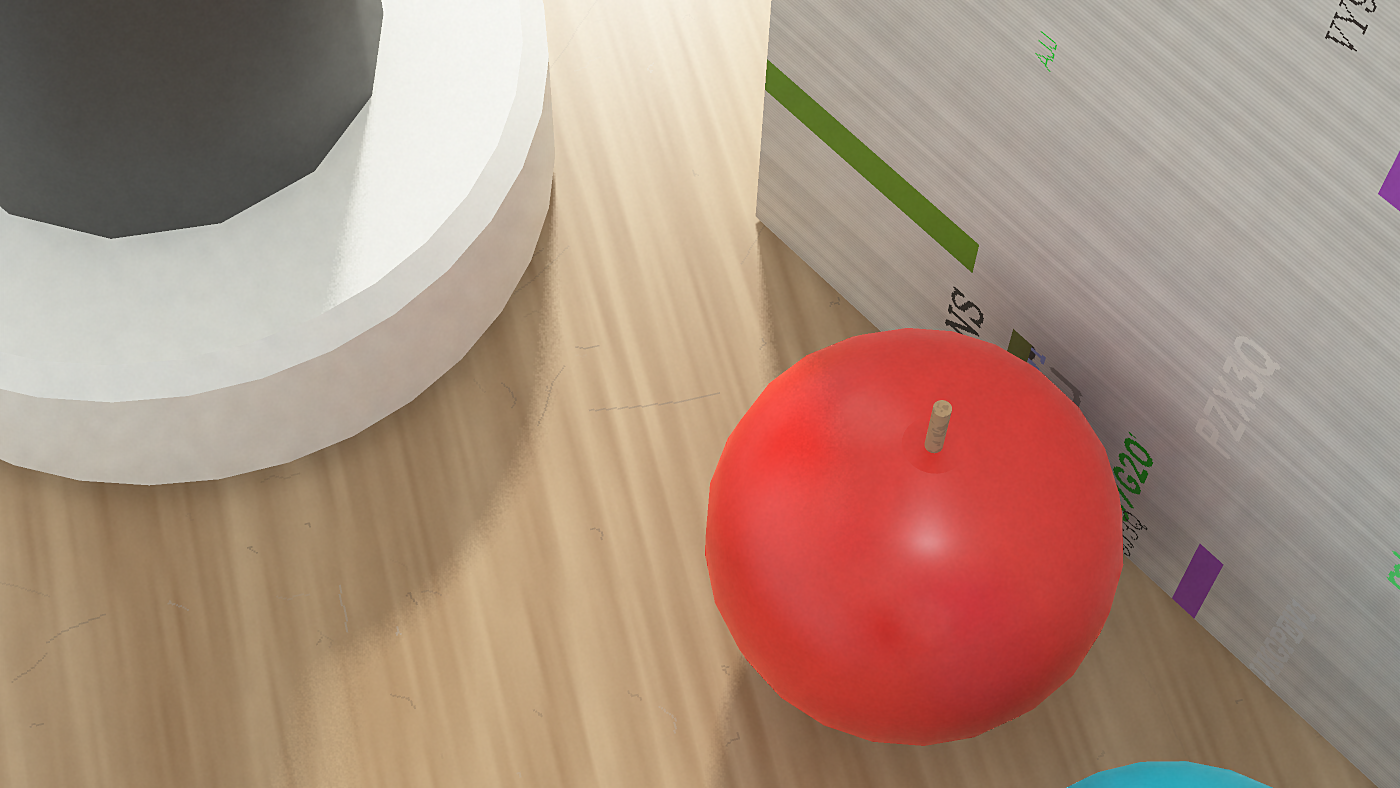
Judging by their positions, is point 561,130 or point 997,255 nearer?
point 997,255

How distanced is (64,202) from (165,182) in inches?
0.65

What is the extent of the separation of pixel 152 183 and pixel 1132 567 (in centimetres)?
16.2

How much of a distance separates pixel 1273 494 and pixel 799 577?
67 millimetres

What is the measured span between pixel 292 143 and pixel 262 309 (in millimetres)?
26

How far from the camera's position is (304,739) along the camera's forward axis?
32.8 cm

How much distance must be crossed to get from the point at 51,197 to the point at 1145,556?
176 millimetres

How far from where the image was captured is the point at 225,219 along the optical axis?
1.089 feet

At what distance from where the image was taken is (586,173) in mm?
380

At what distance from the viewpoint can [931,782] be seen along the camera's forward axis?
0.327 m

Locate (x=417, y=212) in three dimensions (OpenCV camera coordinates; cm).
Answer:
(-4.3, -2.8, 33.4)

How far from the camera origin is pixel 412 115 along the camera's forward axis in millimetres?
343

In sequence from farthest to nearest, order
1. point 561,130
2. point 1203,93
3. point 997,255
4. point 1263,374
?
point 561,130
point 997,255
point 1263,374
point 1203,93

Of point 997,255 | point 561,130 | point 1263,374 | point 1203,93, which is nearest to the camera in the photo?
point 1203,93

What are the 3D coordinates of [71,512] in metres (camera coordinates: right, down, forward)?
(-0.100, 0.019, 0.346)

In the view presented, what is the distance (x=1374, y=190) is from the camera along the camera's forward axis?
24.5cm

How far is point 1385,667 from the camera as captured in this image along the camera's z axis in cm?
30.5

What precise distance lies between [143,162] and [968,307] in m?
0.126

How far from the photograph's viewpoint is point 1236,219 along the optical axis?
0.880 feet

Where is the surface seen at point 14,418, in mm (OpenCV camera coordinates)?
(-104, 4, 330)

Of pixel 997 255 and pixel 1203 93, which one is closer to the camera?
pixel 1203 93

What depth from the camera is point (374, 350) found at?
0.334 m
